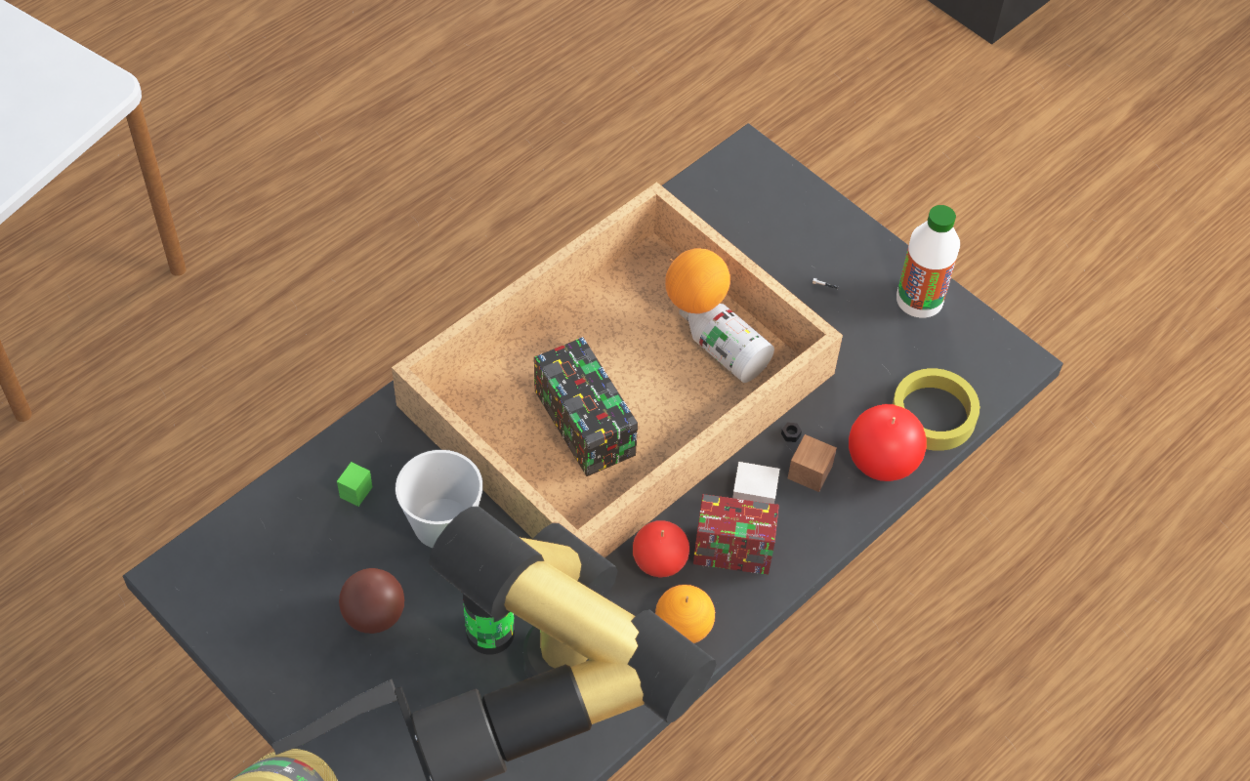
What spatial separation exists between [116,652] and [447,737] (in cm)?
147.4

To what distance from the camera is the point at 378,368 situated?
3.116 metres

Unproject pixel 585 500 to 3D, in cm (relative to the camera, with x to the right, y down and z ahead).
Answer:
(-4.3, 12.0, 197.5)

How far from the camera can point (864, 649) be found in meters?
2.842

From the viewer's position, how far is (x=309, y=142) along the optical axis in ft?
11.163

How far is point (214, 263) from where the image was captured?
323.4cm

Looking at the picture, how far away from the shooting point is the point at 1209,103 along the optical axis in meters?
3.526

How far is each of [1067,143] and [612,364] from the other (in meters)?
1.682

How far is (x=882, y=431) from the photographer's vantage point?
6.396ft

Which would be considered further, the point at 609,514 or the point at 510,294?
the point at 510,294

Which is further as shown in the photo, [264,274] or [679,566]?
[264,274]

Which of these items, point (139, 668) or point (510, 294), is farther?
point (139, 668)

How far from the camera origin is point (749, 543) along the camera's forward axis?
1883 mm

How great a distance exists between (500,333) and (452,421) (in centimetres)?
17.2

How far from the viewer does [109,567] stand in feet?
9.462

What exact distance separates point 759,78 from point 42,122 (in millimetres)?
1384

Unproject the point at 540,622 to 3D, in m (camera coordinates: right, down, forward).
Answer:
(-0.070, 0.193, 1.513)
